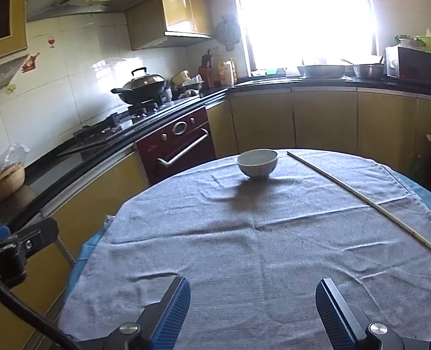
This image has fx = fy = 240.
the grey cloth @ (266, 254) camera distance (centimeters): 38.6
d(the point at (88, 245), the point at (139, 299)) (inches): 10.4
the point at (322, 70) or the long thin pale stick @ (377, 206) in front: long thin pale stick @ (377, 206)
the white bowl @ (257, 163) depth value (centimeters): 65.9
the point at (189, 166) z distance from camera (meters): 1.166
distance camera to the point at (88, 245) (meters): 0.532
